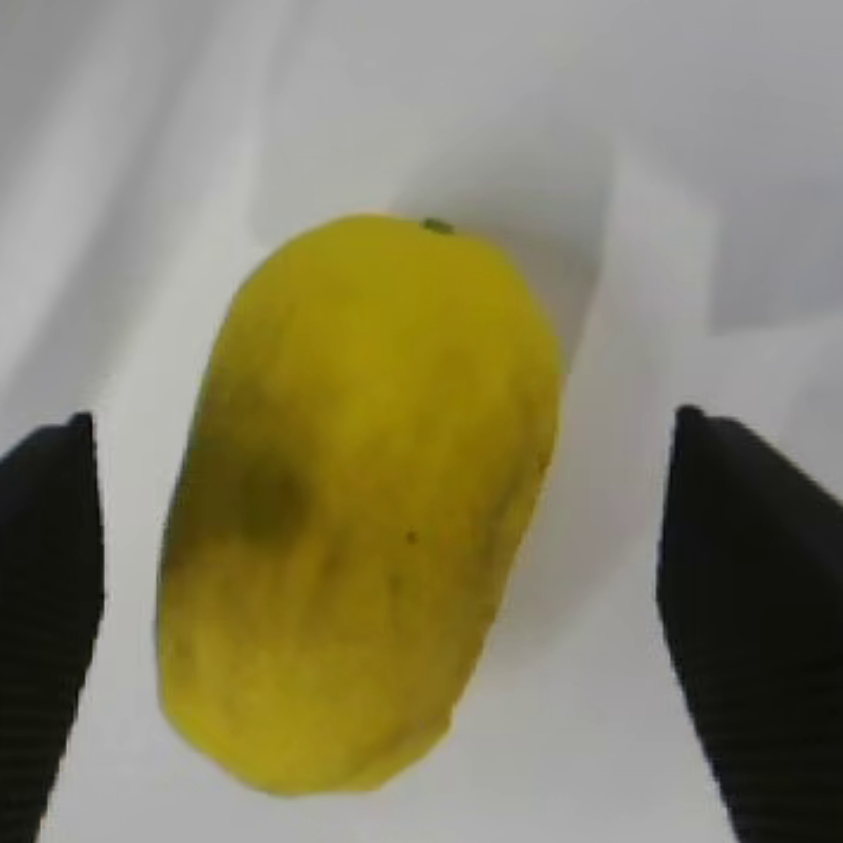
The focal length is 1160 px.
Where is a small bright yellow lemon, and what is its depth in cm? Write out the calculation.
Pixel: (358, 500)
Edge pixels: (267, 789), (437, 220)
Size in pixels = √((437 − 267)² + (789 − 220)²) = 594 px
True size ≈ 6.2 cm
Depth = focal length × true size ÷ size in pixels = 1160 × 6.2 ÷ 594 = 12.1 cm
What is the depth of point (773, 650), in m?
0.093
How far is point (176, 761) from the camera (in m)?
0.181
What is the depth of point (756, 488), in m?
0.099
